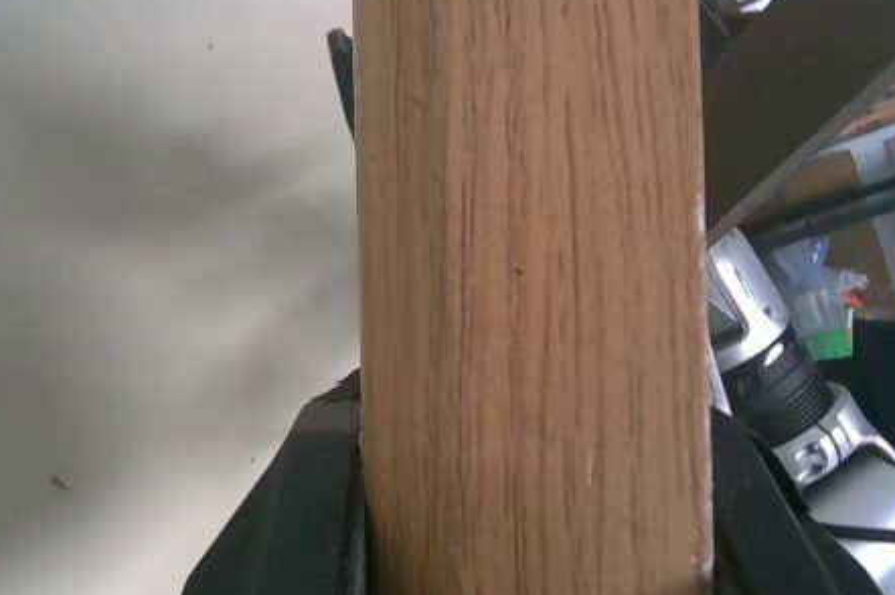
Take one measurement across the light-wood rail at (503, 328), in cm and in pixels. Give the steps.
True size ≈ 3.0 cm
Endpoints: (362, 332), (703, 323)
Size in pixels = √((703 - 362)² + (332 - 323)²) = 341 px
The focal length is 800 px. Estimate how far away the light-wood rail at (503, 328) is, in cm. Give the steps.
Depth = focal length × true size / size in pixels = 800 × 3.0 / 341 = 7.0 cm
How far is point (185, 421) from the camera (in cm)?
26.1
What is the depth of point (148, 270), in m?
0.268
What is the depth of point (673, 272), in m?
0.070
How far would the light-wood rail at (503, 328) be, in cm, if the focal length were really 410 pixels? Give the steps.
Depth = focal length × true size / size in pixels = 410 × 3.0 / 341 = 3.6 cm
